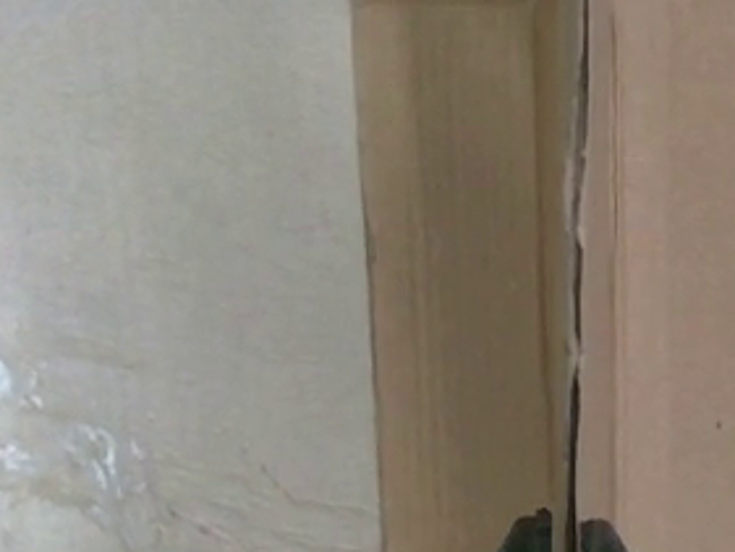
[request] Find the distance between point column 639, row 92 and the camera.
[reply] Close to 21 centimetres.
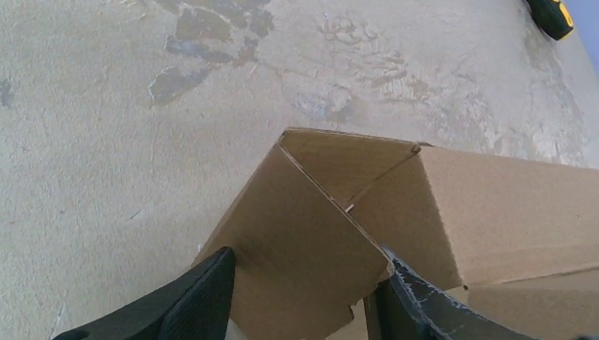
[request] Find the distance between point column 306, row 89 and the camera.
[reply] Close to 24 centimetres.
